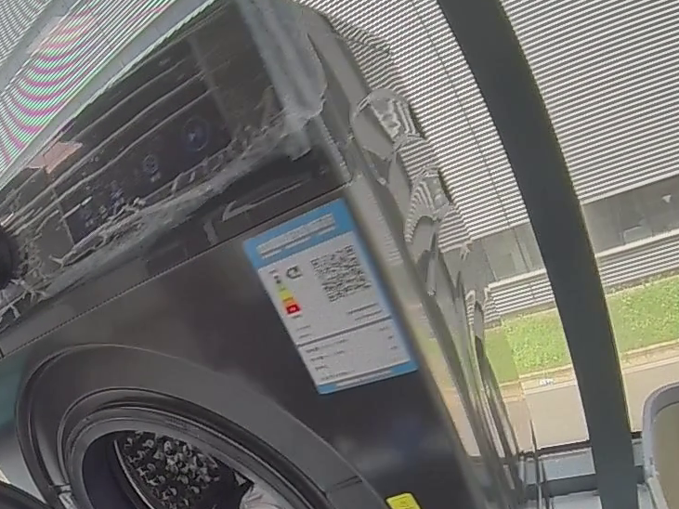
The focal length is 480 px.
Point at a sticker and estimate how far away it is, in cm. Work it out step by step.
Position in the image: (313, 265)
Opposite edges: (292, 220), (364, 383)
Span in the image = √((364 − 292)² + (383 − 220)²) = 178 px
Physical span ≈ 10.7 cm
Depth = focal length × physical span ÷ span in the image = 480 × 10.7 ÷ 178 = 28.9 cm
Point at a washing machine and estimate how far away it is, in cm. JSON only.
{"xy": [214, 294], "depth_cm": 30.4}
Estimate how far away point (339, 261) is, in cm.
26.2
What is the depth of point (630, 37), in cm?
47.4
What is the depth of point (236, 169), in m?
0.249
